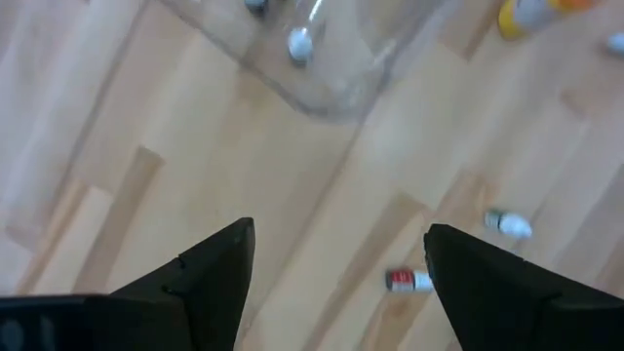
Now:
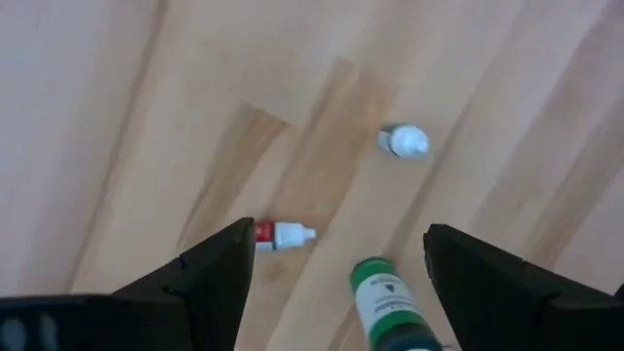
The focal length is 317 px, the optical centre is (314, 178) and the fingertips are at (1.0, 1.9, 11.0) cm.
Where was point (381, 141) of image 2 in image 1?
[488, 221]
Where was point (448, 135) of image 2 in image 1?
[532, 217]
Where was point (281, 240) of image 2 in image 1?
[418, 284]
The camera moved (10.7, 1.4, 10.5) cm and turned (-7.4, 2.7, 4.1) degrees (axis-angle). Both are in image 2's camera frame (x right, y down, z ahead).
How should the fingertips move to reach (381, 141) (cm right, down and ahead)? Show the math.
Same point in image 1: (488, 221)
Lens distortion: small
Corrected for the turn = (488, 221) rotated by (7.4, -2.7, -4.1) degrees = (469, 168)
Shift in x = 469 − 381 = 88 px
Pixels from centre = 469 − 314 = 155 px
Depth = (focal length × move right − pixels from centre × move ahead) / shift = (317 × 10.7 − 155 × 10.5) / 88 = (3391.9 − 1627.5) / 88 = 1764.4 / 88 = 20.1 cm
Right of the camera = (x − centre x) × depth / focal length = (381 − 314) × 20.1 / 317 = 4.2 cm
Down from the camera = (y − centre y) × depth / focal length = (141 − 178) × 20.1 / 317 = -2.3 cm
From the fingertips = (right, down, depth) − fingertips = (4.2, -2.3, 20.1) − (1.0, 1.9, 11.0) = (3.2, -4.2, 9.1) cm
Between the fingers? no
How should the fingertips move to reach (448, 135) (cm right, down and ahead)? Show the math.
Same point in image 1: (532, 217)
Lens distortion: small
Corrected for the turn = (532, 217) rotated by (7.4, -2.7, -4.1) degrees = (511, 161)
Shift in x = 511 − 448 = 63 px
Pixels from centre = 511 − 314 = 197 px
Depth = (focal length × move right − pixels from centre × move ahead) / shift = (317 × 10.7 − 197 × 10.5) / 63 = (3391.9 − 2068.5) / 63 = 1323.4 / 63 = 21.0 cm
Right of the camera = (x − centre x) × depth / focal length = (448 − 314) × 21.0 / 317 = 8.9 cm
Down from the camera = (y − centre y) × depth / focal length = (135 − 178) × 21.0 / 317 = -2.8 cm
From the fingertips = (right, down, depth) − fingertips = (8.9, -2.8, 21.0) − (1.0, 1.9, 11.0) = (7.9, -4.7, 10.0) cm
Between the fingers? no
